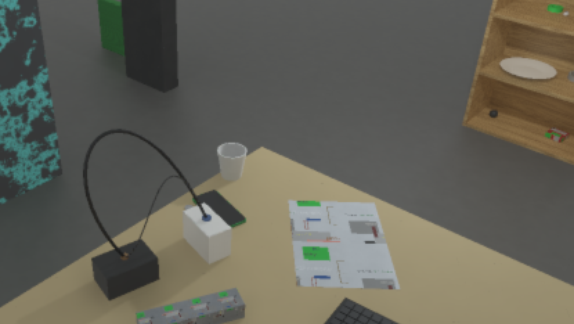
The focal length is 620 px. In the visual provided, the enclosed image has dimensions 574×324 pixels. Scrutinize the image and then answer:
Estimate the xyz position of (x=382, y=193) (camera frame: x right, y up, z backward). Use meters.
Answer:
(0.405, -0.136, -2.749)

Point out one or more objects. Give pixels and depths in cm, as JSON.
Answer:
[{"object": "box", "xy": [190, 316], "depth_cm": 114.0}, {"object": "phone", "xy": [221, 208], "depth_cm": 147.2}]

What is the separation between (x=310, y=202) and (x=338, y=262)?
21.7 cm

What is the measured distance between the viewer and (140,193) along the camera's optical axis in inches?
102.84

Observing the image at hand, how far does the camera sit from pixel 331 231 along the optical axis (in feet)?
4.735

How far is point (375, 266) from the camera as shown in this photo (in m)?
1.356

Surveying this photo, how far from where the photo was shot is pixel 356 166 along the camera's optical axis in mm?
2914

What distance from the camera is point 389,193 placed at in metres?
2.753

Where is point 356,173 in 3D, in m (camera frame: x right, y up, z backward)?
(0.306, -0.055, -2.865)

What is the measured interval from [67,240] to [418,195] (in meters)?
1.479

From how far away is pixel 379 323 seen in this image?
120.1 cm

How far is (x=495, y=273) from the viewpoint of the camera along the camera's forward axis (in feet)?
4.497

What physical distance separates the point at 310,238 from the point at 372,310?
0.248 m

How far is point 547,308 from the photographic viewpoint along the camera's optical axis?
1296 millimetres
